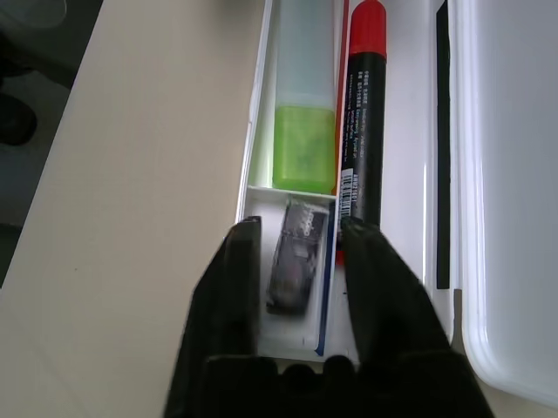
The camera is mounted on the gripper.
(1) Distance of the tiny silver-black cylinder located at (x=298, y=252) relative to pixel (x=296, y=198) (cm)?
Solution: 2.2
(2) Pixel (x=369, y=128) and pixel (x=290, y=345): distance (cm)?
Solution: 9.2
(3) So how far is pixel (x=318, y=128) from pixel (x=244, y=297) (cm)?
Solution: 8.4
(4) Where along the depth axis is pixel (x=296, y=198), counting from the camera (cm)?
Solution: 13.7
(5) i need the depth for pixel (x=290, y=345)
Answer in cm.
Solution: 13.2
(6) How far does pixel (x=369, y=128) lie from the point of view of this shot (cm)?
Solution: 14.2
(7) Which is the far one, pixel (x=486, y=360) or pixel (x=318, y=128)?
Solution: pixel (x=318, y=128)
